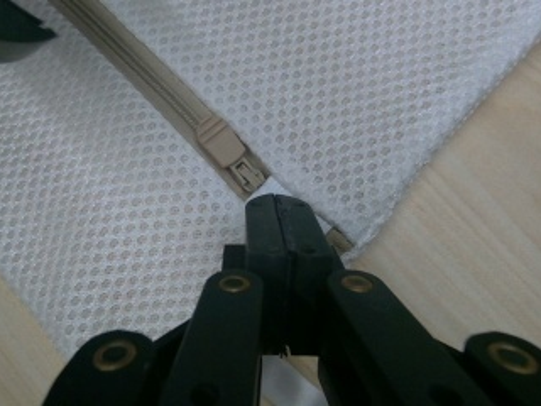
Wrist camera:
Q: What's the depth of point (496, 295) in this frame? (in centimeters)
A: I'd say 11.4 centimeters.
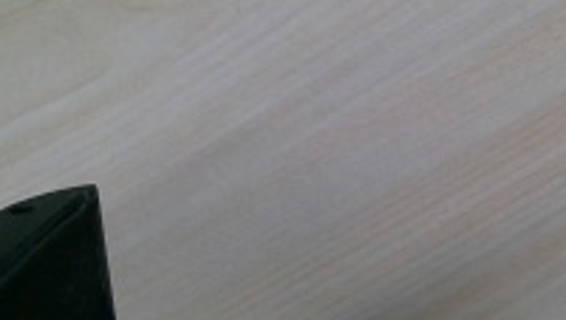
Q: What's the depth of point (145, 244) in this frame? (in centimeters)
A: I'd say 15.8 centimeters.
